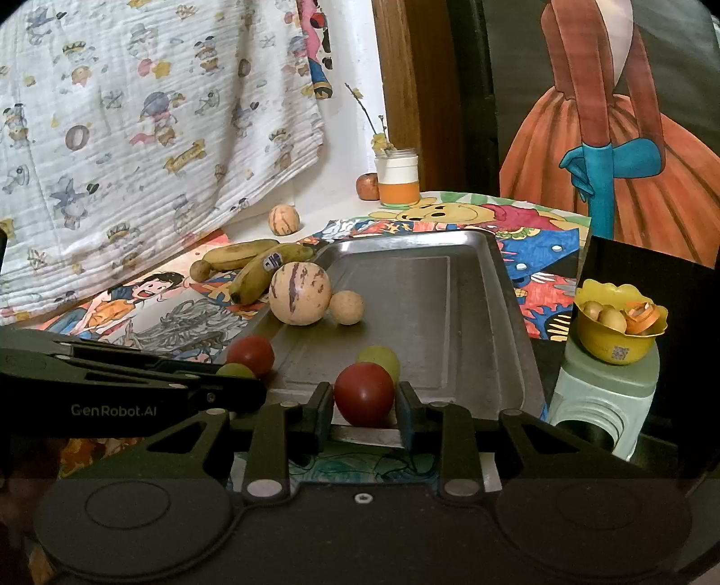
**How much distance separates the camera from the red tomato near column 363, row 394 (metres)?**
Around 0.138 metres

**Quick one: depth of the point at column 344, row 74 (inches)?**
Around 23.7 inches

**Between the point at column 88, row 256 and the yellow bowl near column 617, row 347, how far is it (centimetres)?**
Around 84.3 centimetres

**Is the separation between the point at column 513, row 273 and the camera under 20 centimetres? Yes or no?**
No

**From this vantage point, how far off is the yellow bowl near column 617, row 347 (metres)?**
Around 0.474 metres

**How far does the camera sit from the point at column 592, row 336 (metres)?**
Around 0.513 metres

